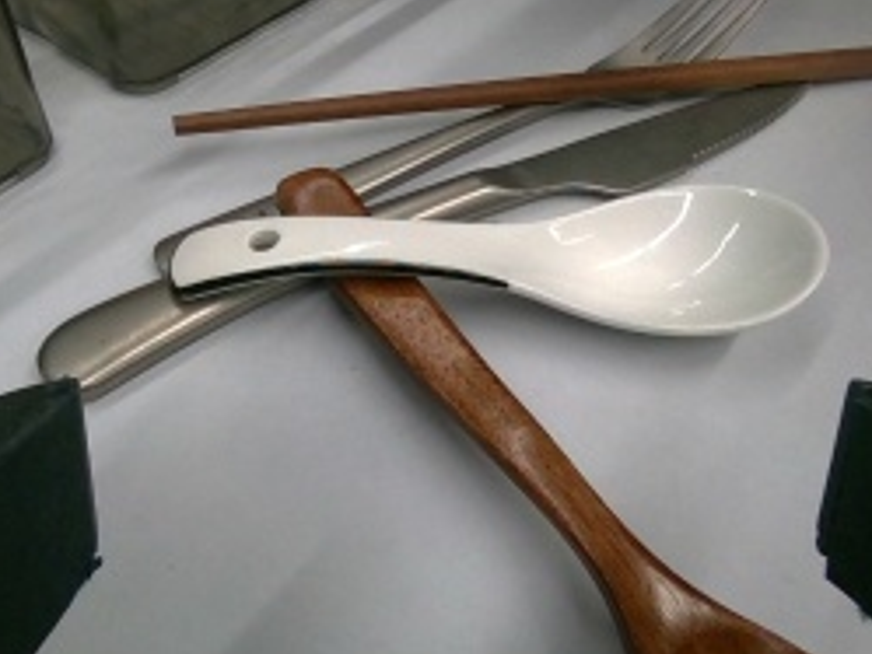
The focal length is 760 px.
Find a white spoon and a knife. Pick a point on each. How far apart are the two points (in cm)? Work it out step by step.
White spoon: pixel (684, 260), depth ≈ 16.5 cm
Knife: pixel (145, 327), depth ≈ 15.4 cm
Difference in the image plane ≈ 11.5 cm
Depth difference = 16.5 − 15.4 = 1.1 cm
Distance = √(difference in the image plane² + depth difference²) = √(11.5² + 1.1²) = 11.6 cm
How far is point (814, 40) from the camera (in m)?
0.25
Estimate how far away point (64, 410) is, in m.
0.08
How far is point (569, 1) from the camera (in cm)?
25.0
